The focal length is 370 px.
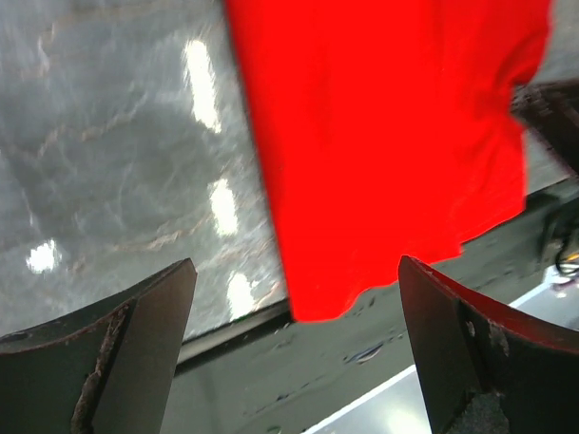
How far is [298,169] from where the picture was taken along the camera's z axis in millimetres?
196

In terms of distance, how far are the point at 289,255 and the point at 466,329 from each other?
0.446ft

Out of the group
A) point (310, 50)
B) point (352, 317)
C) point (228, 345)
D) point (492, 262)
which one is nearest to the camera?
point (310, 50)

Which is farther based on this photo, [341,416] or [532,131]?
[341,416]

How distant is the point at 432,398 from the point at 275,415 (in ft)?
0.621

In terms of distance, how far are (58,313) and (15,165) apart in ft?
0.224

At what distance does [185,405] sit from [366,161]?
18.2 cm

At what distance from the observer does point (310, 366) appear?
0.268 metres

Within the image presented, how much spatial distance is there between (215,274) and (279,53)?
11.4cm

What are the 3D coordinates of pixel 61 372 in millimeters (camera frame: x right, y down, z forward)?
(-41, 28, 68)

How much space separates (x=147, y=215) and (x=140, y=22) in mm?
78

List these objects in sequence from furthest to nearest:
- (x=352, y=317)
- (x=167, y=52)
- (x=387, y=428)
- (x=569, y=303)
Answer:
(x=569, y=303)
(x=387, y=428)
(x=352, y=317)
(x=167, y=52)

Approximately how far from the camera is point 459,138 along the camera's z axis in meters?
0.252

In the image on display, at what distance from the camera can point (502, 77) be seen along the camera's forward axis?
249 millimetres

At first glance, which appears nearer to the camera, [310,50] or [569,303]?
[310,50]

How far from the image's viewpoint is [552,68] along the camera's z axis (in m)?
0.277

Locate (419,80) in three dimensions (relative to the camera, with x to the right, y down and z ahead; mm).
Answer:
(75, -79, 214)

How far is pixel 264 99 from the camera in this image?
172mm

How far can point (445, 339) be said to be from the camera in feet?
0.329

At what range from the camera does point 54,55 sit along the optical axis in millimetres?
130

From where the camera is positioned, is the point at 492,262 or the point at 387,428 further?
the point at 387,428

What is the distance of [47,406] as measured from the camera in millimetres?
64

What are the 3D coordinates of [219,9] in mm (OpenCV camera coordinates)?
(-28, -83, 150)
